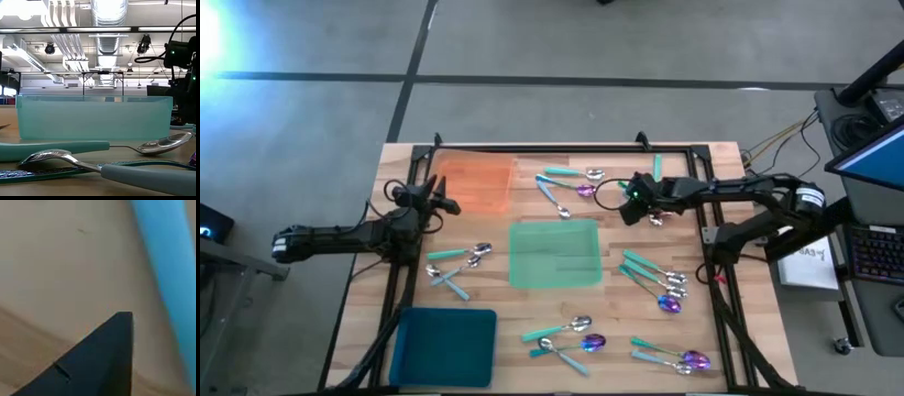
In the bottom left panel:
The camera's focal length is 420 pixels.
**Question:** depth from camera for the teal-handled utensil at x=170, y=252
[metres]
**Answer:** 0.123 m.

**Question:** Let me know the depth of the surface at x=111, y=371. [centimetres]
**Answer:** 7.7 cm.

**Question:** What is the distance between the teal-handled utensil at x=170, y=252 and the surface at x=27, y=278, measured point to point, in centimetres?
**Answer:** 4.4 cm.

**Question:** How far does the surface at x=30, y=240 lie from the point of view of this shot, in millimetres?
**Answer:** 132 mm.

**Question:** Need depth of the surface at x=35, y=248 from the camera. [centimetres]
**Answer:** 13.2 cm.

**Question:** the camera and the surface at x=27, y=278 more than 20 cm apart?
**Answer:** Nope.

